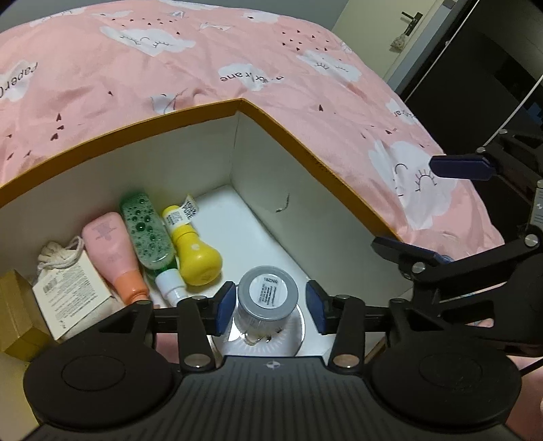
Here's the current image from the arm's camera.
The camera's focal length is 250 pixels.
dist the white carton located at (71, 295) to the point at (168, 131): 15.8 cm
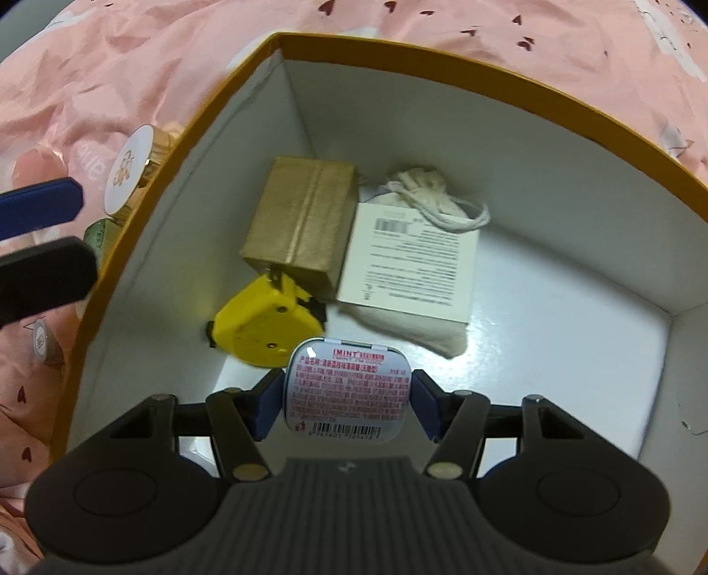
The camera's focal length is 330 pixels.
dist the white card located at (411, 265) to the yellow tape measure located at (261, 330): 8.2 cm
